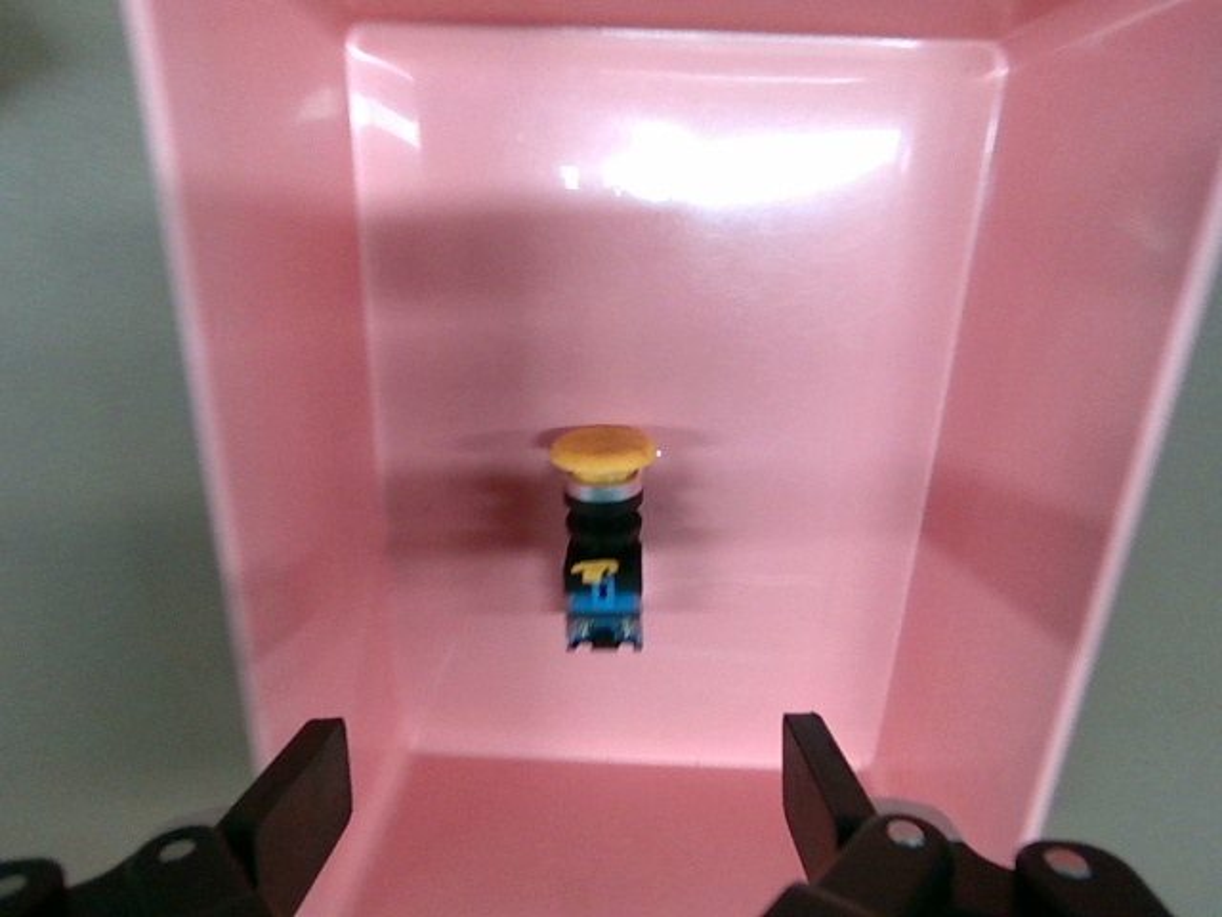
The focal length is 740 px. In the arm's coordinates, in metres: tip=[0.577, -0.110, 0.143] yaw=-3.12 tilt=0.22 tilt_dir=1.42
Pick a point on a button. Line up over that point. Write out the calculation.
Button: pixel (602, 545)
Where the gripper would land: (593, 527)
Gap right in the image: about 0.003 m
Gap up in the image: about -0.007 m
Image right, in the arm's axes = (cos(yaw), sin(yaw)) = (cos(-3.12), sin(-3.12)) = (-1.000, -0.022)
Image up, in the arm's axes = (-sin(yaw), cos(yaw)) = (0.022, -1.000)
Move = gap right * image right + gap up * image up = 0.003 * (-1.000, -0.022) + (-0.007) * (0.022, -1.000) = (-0.003, 0.007) m
New position = tip + move = (0.577, -0.110) + (-0.003, 0.007) = (0.574, -0.103) m
Length of the move = sqrt((-0.003)^2 + 0.007^2) = 0.008 m
Lined up before moving (within 0.02 m)? 0.008 < 0.02, so yes
